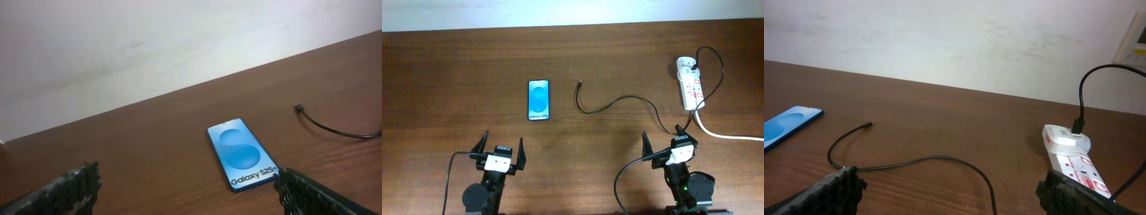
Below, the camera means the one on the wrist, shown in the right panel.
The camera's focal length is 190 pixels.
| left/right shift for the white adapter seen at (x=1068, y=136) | Right 0.201 meters. |
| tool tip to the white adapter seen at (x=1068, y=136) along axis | 0.215 meters. |
